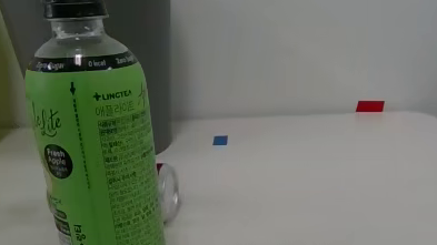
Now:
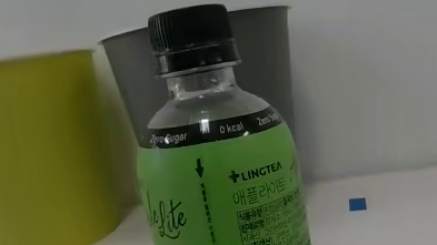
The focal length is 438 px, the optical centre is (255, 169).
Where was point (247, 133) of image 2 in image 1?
[110, 68]
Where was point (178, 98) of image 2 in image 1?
[59, 37]
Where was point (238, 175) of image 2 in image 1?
[100, 96]
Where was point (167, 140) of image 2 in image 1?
[49, 66]
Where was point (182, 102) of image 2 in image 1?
[62, 40]
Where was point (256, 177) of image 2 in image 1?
[112, 99]
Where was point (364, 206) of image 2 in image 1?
[225, 142]
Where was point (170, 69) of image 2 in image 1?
[54, 15]
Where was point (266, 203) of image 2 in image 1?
[119, 117]
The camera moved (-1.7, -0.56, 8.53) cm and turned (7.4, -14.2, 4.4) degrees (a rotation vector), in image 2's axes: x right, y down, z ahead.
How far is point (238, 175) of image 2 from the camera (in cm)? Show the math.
Match in image 1: (100, 96)
Lens distortion: small
Without the rotation = (100, 96) rotated by (-7.4, 14.2, -4.4) degrees = (213, 163)
Parallax in x = 213 - 238 = -25 px
Pixels from centre = 213 - 255 = -42 px
Depth = (focal length * move right - pixels from centre * move ahead) / parallax = (438 * (-1.7) - (-42) * 8.53) / (-25) = (-744.6 - (-358.26)) / (-25) = -386.34 / (-25) = 15.5 cm
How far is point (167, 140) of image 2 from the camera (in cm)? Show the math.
Match in image 1: (49, 66)
Lens distortion: small
Without the rotation = (49, 66) rotated by (-7.4, 14.2, -4.4) degrees = (168, 141)
Parallax in x = 168 - 167 = 1 px, too small to triangulate
Depth: about 14.8 cm
